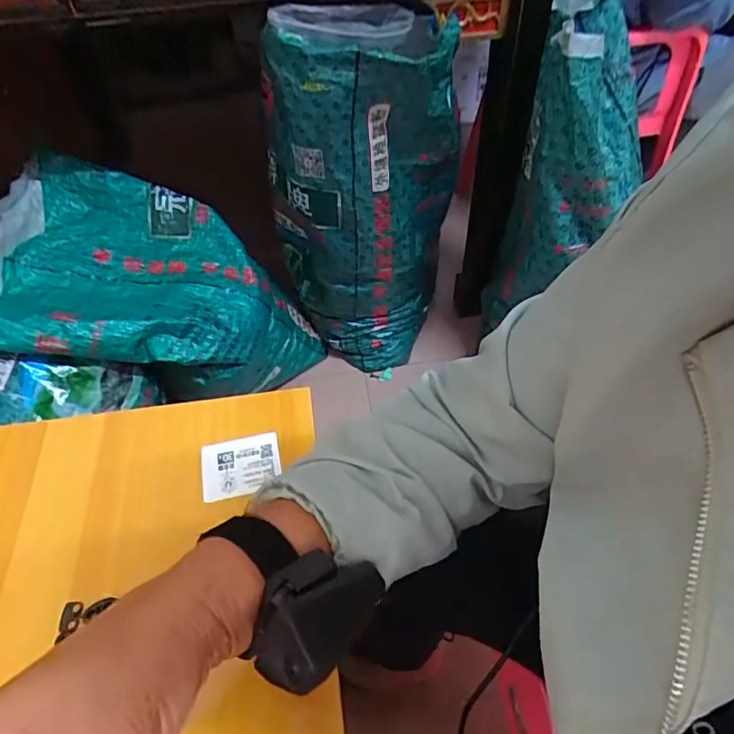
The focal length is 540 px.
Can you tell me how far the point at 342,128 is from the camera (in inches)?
27.36

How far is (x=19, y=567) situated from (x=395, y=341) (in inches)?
32.13

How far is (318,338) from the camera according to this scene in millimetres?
1119

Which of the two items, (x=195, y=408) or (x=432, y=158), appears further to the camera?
(x=432, y=158)

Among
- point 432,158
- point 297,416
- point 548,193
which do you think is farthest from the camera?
point 432,158

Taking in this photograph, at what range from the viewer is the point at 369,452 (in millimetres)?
307

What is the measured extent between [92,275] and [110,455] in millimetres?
566

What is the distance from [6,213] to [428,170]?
2.214ft

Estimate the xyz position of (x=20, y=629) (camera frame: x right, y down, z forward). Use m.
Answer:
(-0.219, 0.166, 0.338)

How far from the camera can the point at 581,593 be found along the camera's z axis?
24.8 centimetres

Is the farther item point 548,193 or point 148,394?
point 148,394

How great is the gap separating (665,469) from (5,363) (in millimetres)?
831

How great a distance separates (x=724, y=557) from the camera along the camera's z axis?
7.30 inches

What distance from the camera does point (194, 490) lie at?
40.0cm

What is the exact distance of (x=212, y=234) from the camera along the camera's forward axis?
3.055ft

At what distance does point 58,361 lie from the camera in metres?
0.789

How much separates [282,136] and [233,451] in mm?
489

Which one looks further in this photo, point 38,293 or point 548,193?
point 38,293

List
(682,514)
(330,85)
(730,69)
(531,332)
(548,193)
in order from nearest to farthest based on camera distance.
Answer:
1. (682,514)
2. (531,332)
3. (330,85)
4. (548,193)
5. (730,69)

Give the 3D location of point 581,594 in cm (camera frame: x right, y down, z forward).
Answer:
(9.9, 10.5, 24.7)

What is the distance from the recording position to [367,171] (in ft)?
2.497

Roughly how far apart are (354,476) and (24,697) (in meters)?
0.167

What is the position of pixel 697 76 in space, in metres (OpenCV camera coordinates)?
(0.604, -0.531, 0.983)
